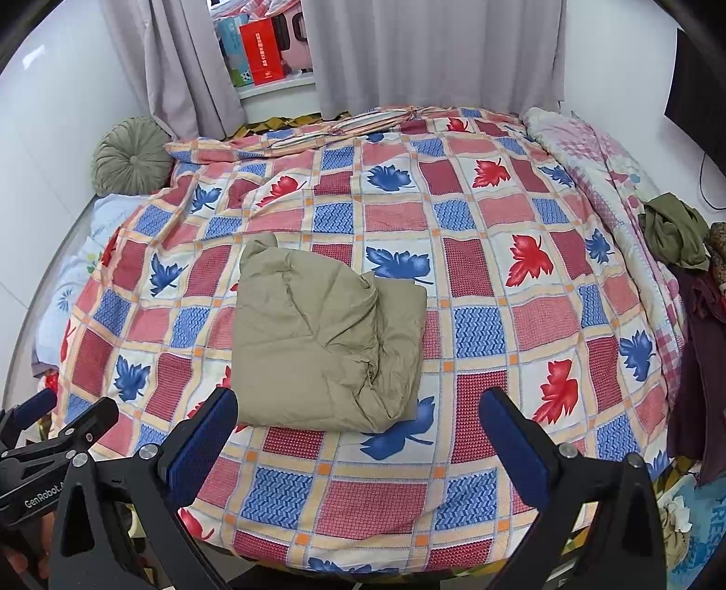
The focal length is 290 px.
Question: Depth order question: does the point at (400, 394) come after the point at (401, 140) going away from the camera?
(A) Yes
(B) No
Answer: B

Question: which is nearer, the point at (114, 333) or the point at (501, 107)
(A) the point at (501, 107)
(B) the point at (114, 333)
Answer: B

Question: The point at (451, 529) is it farther from camera than the point at (418, 405)?
(A) Yes
(B) No
Answer: B

Question: From this vantage point, how far off is the point at (257, 170)?
(A) 48.7 cm
(B) 78.9 cm
(C) 30.1 cm
(D) 127.7 cm
Answer: B

Question: Could you tell me how far apart the point at (400, 394) and the point at (401, 140) really are?
(A) 166.1 cm
(B) 35.5 cm
(C) 358.9 cm
(D) 76.8 cm
Answer: D

